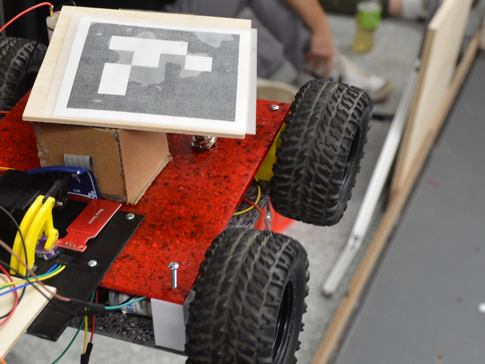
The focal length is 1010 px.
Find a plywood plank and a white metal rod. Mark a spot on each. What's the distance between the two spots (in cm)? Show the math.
Plywood plank: pixel (437, 65), depth ≈ 165.4 cm
White metal rod: pixel (375, 186), depth ≈ 168.5 cm
Gap across the image ≈ 21.8 cm
Depth gap = 168.5 - 165.4 = 3.1 cm
Distance = √(gap across the image² + depth gap²) = √(21.8² + 3.1²) = 22.0 cm
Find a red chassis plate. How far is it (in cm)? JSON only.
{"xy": [163, 203], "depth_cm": 75.1}
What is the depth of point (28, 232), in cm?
68.3
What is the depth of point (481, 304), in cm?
152.0
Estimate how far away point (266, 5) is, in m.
1.952
